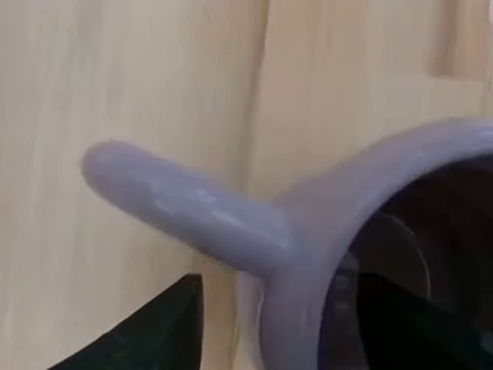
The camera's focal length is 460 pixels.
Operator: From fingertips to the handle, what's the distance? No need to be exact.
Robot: 3 centimetres
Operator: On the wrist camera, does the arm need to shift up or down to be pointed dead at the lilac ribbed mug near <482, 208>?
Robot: Up
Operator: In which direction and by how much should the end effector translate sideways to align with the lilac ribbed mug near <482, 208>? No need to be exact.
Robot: 6 centimetres right
